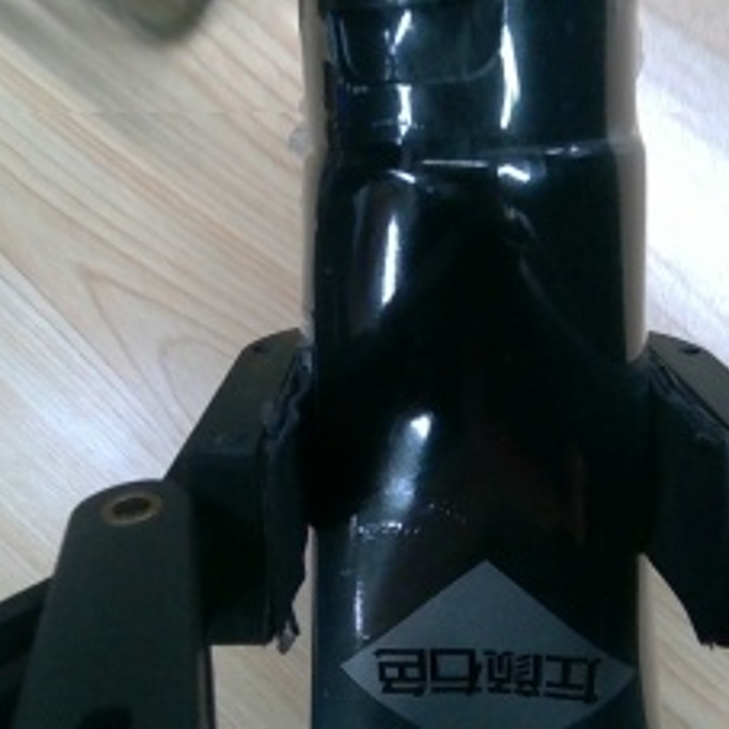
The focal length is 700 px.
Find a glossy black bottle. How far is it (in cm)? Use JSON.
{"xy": [480, 512], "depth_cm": 7.8}
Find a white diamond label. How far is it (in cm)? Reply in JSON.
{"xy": [480, 663], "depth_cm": 7.8}
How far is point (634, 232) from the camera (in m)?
0.080
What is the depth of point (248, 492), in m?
0.072
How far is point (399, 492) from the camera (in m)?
0.079
